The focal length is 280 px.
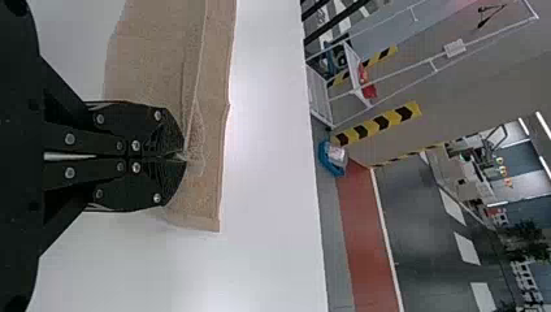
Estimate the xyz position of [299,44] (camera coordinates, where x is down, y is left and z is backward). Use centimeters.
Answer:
(-30.5, -5.5, -78.2)

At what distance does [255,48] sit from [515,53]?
2.050m

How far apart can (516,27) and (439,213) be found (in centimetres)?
420.4

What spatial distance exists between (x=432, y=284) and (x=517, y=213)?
435.31 inches

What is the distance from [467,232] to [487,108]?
20.131 ft

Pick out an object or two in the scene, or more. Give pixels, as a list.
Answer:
- towel (153, 59)

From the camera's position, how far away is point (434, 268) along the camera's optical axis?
3.856m

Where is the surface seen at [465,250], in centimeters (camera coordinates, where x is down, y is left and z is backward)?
(206.3, -402.1, -603.9)

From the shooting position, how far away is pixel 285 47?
71.1 centimetres

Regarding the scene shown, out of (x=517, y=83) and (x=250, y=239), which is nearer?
(x=250, y=239)

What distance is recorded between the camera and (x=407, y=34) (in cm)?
241.9

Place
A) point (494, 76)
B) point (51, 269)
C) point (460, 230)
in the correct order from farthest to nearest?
1. point (460, 230)
2. point (494, 76)
3. point (51, 269)

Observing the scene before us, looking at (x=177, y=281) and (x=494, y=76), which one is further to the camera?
(x=494, y=76)

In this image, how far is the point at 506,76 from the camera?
1878mm

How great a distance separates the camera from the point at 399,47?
96.32 inches

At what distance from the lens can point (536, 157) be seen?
1021.0 cm

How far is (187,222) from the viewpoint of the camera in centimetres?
33.3

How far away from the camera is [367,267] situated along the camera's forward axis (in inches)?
93.13
